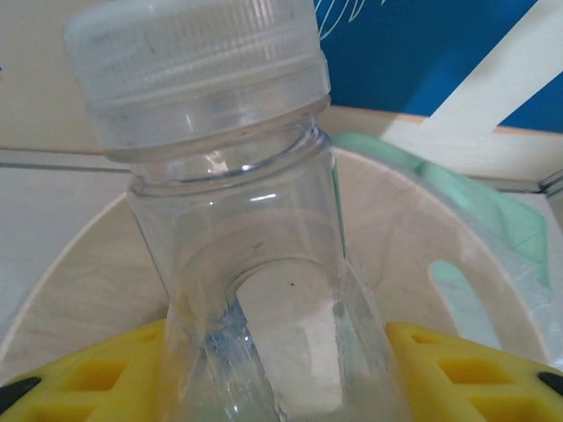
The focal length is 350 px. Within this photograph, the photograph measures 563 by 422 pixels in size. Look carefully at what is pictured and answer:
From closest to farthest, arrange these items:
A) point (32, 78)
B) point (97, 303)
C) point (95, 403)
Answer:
point (95, 403)
point (97, 303)
point (32, 78)

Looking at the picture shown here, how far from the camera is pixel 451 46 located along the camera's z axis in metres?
0.396

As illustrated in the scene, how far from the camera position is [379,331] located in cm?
8.7

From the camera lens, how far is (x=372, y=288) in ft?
0.976

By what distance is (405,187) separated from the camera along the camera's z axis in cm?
21.5

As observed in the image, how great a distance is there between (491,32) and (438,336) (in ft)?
1.410

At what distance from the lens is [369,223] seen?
0.823 feet

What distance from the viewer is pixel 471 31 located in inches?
14.96

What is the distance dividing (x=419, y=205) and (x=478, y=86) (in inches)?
13.44

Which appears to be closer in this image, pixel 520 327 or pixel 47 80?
pixel 520 327

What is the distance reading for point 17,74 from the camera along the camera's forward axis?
37.5 centimetres

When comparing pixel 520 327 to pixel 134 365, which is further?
pixel 520 327

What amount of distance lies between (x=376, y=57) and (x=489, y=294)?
0.989ft

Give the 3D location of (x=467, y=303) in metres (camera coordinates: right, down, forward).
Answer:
(0.120, 0.060, 0.222)

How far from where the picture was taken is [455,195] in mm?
291

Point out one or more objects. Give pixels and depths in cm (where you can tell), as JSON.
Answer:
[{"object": "bin", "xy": [413, 255], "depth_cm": 24.5}, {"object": "clear bottle", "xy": [237, 220]}]

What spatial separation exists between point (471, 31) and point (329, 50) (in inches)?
6.22

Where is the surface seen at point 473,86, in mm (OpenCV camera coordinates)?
(256, -165, 457)
